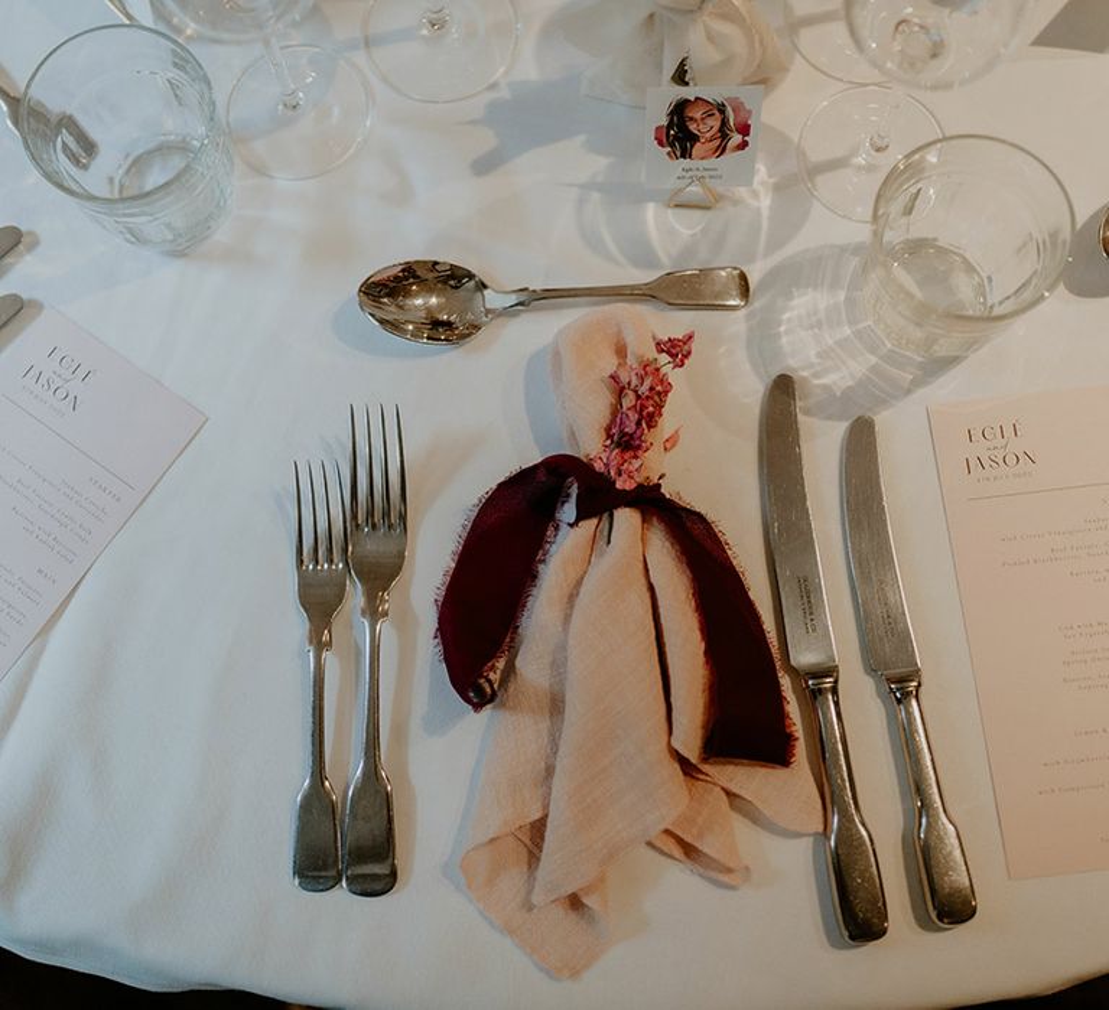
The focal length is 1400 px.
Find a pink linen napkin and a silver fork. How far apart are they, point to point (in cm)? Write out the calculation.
Pink linen napkin: pixel (612, 683), depth ≈ 54.8 cm
Silver fork: pixel (373, 585), depth ≈ 59.1 cm
Offset in the image plane ≈ 10.6 cm
Depth offset = 59.1 - 54.8 = 4.3 cm
Total distance = sqrt(offset in the image plane^2 + depth offset^2) = sqrt(10.6^2 + 4.3^2) = 11.4 cm
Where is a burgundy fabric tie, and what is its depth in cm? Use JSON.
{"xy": [514, 576], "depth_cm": 57.4}
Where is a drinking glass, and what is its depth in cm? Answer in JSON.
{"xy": [132, 134], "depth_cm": 65.7}
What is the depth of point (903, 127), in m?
0.655
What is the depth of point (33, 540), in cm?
61.4
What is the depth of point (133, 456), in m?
0.625
